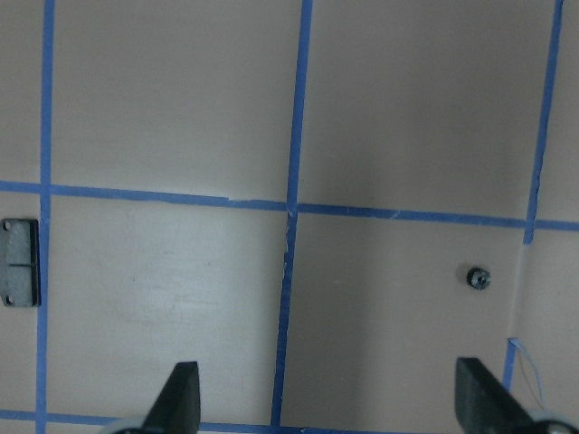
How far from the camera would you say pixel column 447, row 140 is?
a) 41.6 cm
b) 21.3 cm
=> a)
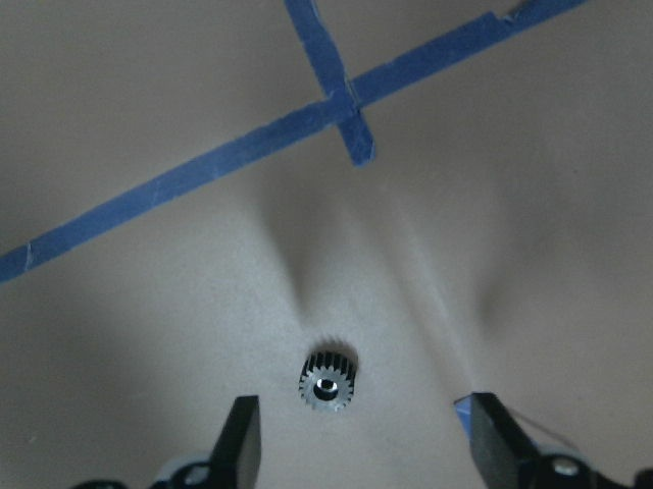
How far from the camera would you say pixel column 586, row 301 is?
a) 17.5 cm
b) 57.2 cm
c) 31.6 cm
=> a)
